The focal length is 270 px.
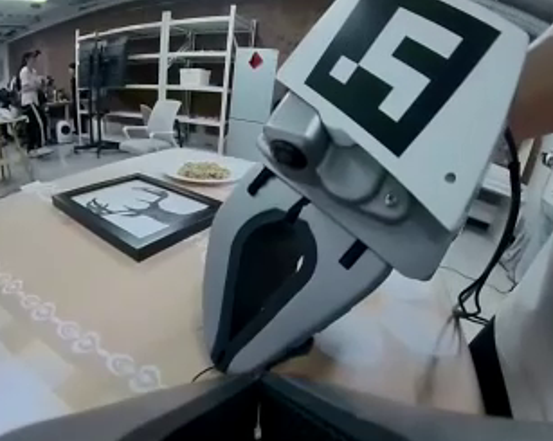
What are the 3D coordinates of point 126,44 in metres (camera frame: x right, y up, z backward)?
(-2.119, 2.636, -3.266)

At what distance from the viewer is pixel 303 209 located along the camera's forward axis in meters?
0.141

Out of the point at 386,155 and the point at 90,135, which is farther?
the point at 90,135

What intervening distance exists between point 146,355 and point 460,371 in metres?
0.231

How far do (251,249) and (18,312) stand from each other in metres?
0.185

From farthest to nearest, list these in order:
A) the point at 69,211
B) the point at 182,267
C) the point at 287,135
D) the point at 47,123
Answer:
1. the point at 47,123
2. the point at 69,211
3. the point at 182,267
4. the point at 287,135

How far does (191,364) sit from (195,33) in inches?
173.99

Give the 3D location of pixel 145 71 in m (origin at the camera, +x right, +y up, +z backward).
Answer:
(-1.928, 2.292, -3.553)

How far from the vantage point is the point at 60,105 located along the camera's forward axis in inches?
132.55

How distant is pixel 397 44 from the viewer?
0.333ft

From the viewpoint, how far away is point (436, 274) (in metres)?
0.303

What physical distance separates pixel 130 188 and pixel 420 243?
38.5 cm

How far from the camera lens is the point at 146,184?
395 mm

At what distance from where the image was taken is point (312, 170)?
0.129m

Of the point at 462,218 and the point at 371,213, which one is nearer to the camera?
the point at 462,218

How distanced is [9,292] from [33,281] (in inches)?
0.88

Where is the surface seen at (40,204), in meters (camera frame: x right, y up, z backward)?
(-0.327, 0.028, -0.300)

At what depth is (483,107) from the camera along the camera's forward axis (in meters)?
0.085

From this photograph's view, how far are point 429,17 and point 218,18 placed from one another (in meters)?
3.797

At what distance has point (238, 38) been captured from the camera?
339.9cm

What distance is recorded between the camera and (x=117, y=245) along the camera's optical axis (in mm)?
243

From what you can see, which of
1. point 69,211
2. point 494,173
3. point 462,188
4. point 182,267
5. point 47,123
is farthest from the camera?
point 47,123

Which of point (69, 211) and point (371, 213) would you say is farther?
point (69, 211)
